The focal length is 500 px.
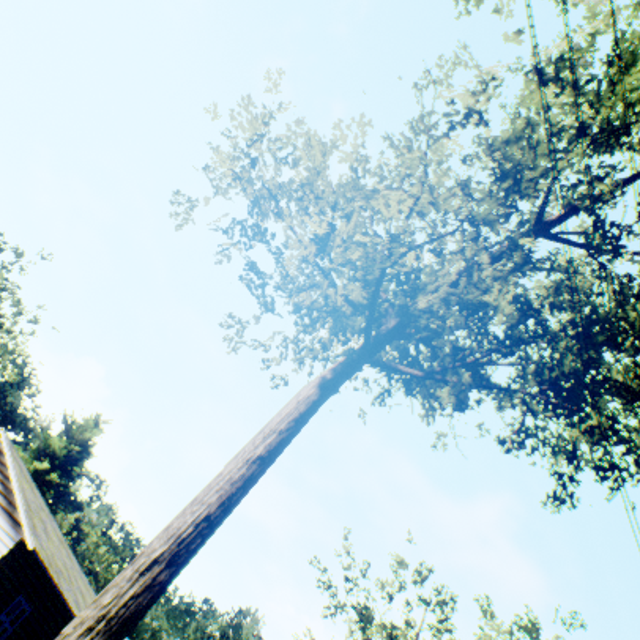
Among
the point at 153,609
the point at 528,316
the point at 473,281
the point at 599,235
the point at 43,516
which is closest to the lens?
the point at 599,235

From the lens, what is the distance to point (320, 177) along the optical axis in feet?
52.7

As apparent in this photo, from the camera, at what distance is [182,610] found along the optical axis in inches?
2884

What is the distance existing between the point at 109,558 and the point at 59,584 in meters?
70.3

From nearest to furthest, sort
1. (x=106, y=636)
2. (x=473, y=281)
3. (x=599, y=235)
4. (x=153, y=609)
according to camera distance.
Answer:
(x=106, y=636)
(x=599, y=235)
(x=473, y=281)
(x=153, y=609)

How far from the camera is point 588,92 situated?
27.4ft

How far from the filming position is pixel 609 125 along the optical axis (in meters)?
11.5

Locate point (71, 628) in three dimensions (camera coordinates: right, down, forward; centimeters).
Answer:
(-316, 380, 651)

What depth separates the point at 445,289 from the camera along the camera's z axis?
10.0m

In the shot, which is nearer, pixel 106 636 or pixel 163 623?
pixel 106 636

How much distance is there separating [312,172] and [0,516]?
16909mm

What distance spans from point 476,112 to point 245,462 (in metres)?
7.26

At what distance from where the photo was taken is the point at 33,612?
62.3ft

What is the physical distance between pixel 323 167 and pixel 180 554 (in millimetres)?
11758

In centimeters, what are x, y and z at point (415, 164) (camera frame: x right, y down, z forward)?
(159, -275, 873)

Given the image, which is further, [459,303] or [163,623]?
[163,623]

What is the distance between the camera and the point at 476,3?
8.72 m

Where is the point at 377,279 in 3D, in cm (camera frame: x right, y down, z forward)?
(111, -92, 1063)

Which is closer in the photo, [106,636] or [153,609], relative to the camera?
[106,636]

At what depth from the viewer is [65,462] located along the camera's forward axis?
62850 millimetres

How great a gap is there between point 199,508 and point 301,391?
3015 mm

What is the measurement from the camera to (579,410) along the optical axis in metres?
10.4

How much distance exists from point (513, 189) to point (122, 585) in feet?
27.0
